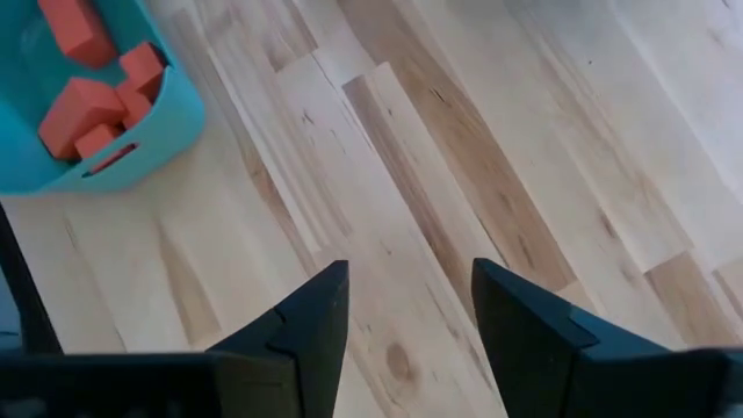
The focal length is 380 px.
[INFO] fingertips to the blue tray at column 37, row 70: 0.414m
[INFO] gripper-frame up/down to the red block at column 88, row 106: up: 0.030m
[INFO] finger alignment to the red-orange block at column 143, row 63: left: 0.200m / up: 0.061m
[INFO] the red block at column 88, row 106 side relative to gripper (left/right): left
